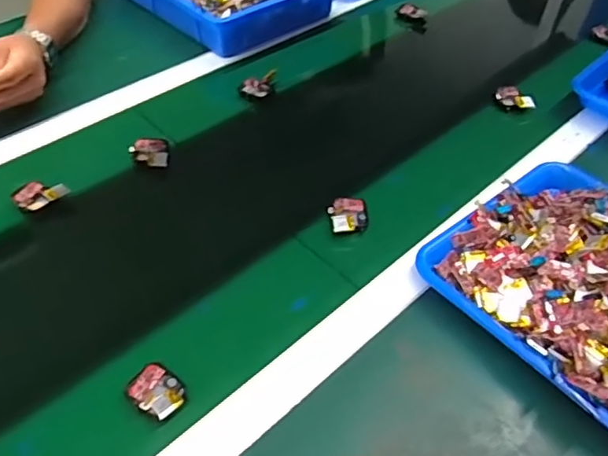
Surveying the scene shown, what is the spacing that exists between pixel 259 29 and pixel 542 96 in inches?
15.76

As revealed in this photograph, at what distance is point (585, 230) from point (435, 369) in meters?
0.196

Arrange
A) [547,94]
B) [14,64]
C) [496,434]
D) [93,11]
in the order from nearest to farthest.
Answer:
[496,434] → [14,64] → [547,94] → [93,11]

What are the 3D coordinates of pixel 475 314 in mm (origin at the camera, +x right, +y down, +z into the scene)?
(148, 75, 484)

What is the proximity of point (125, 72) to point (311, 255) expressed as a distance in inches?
16.28

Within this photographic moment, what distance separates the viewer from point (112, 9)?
912 millimetres

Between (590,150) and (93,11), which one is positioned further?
(93,11)

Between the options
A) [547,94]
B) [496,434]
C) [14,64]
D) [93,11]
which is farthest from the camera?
[93,11]

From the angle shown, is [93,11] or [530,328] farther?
[93,11]

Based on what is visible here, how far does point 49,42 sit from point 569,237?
67.4 centimetres

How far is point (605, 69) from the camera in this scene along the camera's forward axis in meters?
0.775

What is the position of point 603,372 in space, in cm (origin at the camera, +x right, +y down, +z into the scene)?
(23.4, 11.3, 44.0)

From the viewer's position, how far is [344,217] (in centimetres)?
57.8

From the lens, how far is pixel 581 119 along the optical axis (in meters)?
0.718

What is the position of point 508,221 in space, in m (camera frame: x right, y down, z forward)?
(0.200, -0.007, 0.553)

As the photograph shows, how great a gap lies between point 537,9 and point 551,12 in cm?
4.3

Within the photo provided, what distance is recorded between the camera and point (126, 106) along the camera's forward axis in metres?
0.720

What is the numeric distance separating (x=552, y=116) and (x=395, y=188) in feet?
0.757

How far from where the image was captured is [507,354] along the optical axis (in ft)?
1.521

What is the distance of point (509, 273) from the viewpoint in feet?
1.649

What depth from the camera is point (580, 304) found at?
1.552 ft

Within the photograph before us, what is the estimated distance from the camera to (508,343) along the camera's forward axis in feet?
1.523

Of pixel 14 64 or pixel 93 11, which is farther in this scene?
pixel 93 11
